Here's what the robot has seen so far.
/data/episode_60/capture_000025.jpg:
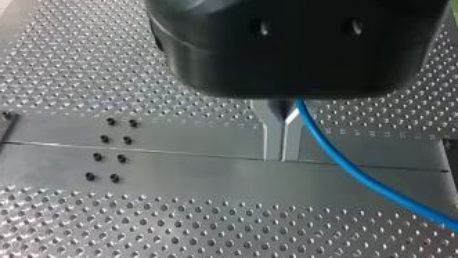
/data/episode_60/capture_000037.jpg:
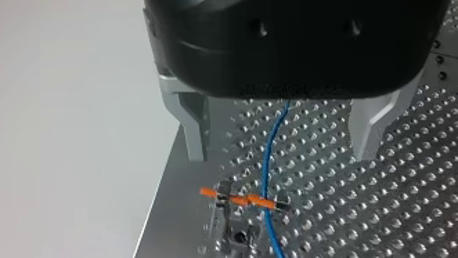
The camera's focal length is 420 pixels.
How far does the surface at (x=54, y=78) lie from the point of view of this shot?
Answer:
44.8 cm
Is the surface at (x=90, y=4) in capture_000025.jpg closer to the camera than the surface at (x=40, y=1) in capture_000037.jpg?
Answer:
no
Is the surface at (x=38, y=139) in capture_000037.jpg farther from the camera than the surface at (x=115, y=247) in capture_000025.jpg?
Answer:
no
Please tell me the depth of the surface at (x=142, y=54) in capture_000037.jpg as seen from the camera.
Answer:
48.2 cm
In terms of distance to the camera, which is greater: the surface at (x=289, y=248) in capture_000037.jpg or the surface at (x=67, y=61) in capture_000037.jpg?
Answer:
the surface at (x=67, y=61) in capture_000037.jpg
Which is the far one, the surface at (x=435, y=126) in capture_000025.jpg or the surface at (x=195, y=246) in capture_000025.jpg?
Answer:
the surface at (x=435, y=126) in capture_000025.jpg
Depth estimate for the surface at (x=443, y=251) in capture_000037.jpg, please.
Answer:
36.0 cm
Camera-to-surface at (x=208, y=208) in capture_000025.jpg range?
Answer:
49.6 cm
